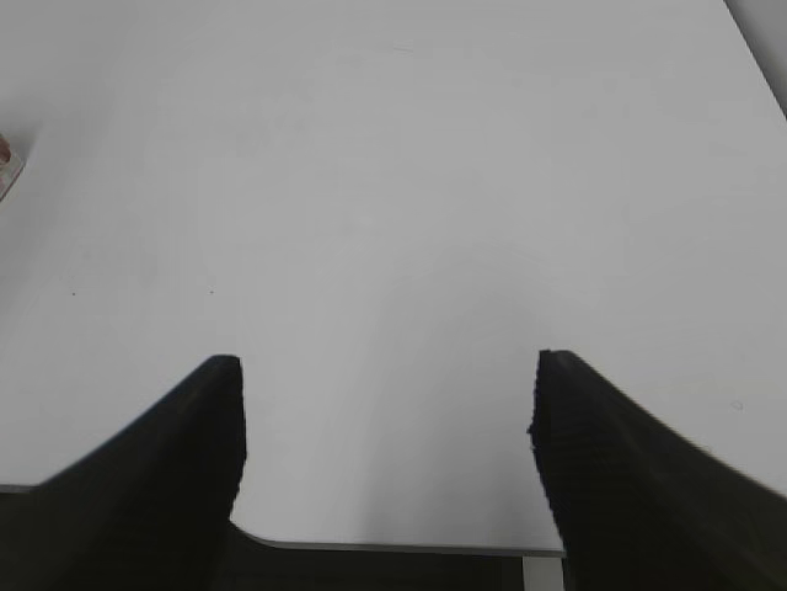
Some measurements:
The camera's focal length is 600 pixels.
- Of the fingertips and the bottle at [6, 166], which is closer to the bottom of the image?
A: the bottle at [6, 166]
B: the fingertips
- B: the fingertips
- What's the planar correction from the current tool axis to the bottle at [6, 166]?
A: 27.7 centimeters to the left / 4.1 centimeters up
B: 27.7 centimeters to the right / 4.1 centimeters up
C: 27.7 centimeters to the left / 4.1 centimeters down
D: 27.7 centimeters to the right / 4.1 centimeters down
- C: 27.7 centimeters to the left / 4.1 centimeters down
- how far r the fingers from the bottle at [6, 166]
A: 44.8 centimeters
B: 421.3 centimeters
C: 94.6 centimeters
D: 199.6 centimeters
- A: 44.8 centimeters
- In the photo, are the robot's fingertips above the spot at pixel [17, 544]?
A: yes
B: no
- A: yes
